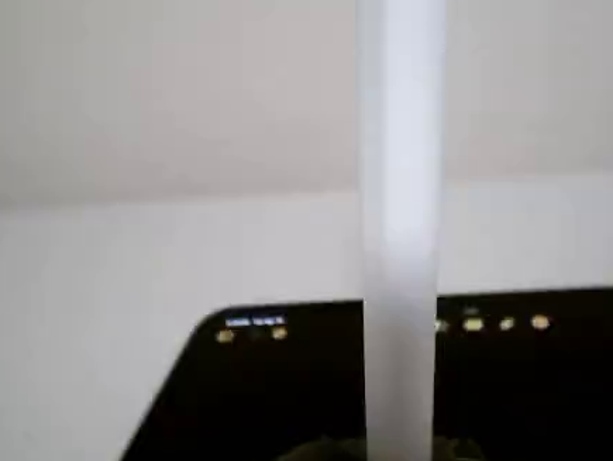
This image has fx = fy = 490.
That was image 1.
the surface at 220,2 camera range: 0.334 metres
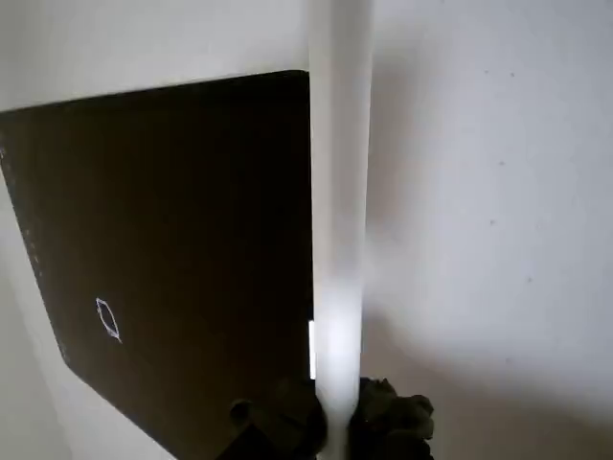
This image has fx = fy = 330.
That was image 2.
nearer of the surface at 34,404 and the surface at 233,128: the surface at 233,128
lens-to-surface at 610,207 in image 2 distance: 0.099 metres
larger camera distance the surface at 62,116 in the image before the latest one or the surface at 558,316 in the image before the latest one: the surface at 62,116 in the image before the latest one
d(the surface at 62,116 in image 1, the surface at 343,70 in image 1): 0.215 metres
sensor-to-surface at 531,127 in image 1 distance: 0.337 metres
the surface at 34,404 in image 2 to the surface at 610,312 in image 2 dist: 0.624 metres
